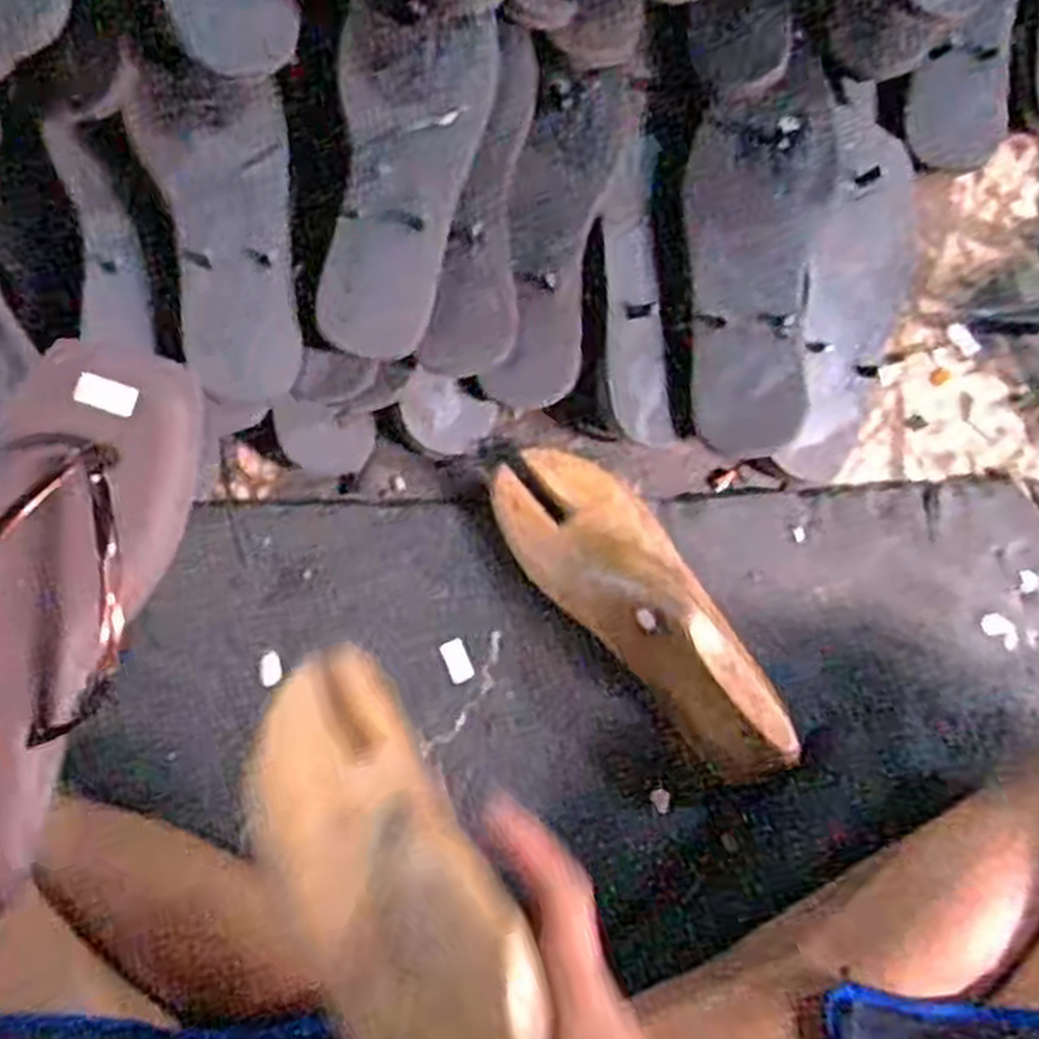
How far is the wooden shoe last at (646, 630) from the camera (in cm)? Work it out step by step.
Edges: (503, 453), (797, 762)
Physical span ≈ 24.0 cm
Span in pixels = √((797 − 503)² + (762 − 453)²) = 427 px
Focal length ≈ 970 px
Depth = focal length × physical span ÷ span in pixels = 970 × 24.0 ÷ 427 = 54.5 cm
